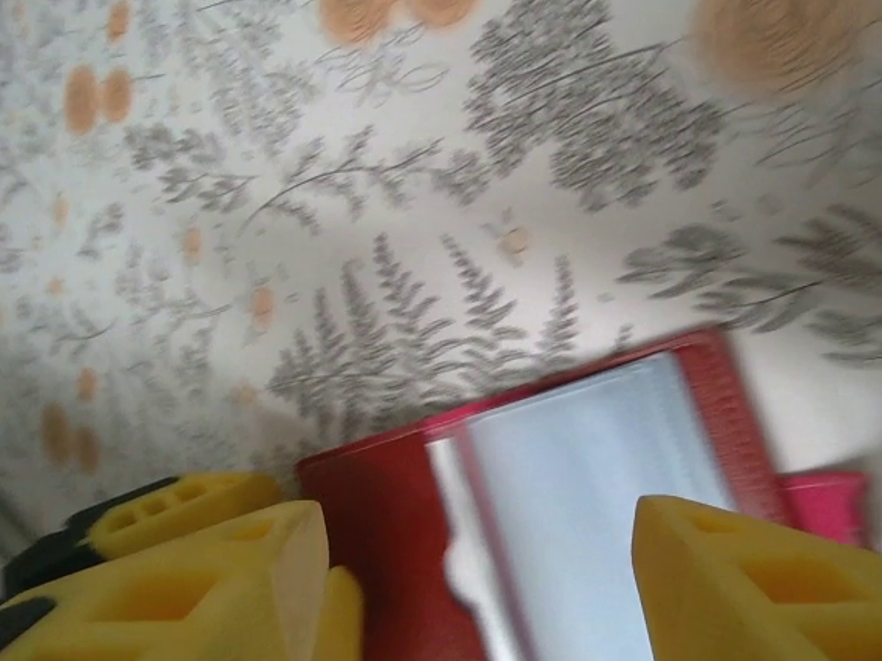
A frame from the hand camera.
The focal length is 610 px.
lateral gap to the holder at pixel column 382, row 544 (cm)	left 3.2
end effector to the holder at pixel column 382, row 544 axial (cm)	8.4
